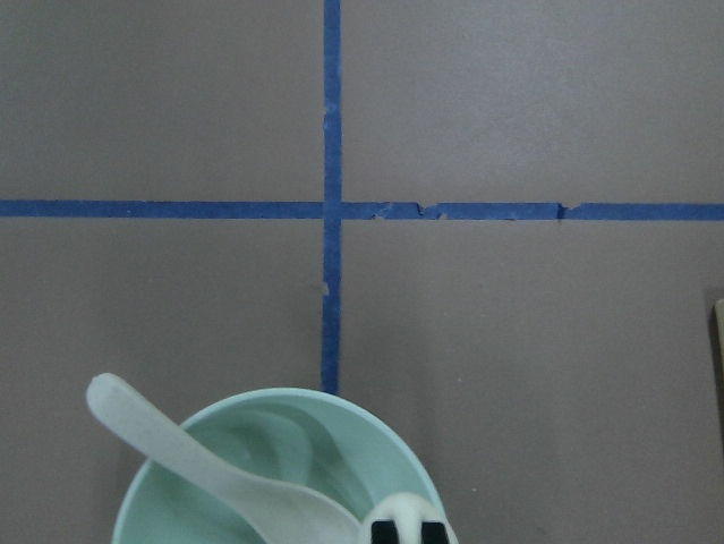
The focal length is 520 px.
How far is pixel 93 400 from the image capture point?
21.4 cm

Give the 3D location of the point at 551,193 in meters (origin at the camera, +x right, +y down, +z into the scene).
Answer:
(0.105, -0.044, 0.291)

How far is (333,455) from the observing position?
0.250m

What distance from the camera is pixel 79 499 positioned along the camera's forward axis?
0.265m

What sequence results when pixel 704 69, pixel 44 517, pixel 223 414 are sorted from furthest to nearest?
pixel 704 69
pixel 44 517
pixel 223 414

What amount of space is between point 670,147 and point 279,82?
0.226m

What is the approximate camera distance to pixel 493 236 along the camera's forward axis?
28.7 centimetres

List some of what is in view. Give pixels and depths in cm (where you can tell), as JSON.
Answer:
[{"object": "spoon", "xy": [204, 465], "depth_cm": 21.8}, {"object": "bowl", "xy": [181, 503], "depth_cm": 23.3}, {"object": "bun", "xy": [406, 512]}]

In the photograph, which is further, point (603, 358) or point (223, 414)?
point (603, 358)

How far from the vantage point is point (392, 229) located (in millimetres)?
288

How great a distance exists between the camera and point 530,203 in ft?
0.952

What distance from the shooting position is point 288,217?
0.290 metres

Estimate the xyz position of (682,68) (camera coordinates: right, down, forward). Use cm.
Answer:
(18.7, -11.8, 30.3)

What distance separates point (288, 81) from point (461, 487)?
242 mm

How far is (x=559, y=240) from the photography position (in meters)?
0.286

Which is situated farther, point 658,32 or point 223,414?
point 658,32

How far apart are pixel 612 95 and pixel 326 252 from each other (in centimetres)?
18.7

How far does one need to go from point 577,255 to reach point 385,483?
0.156 meters
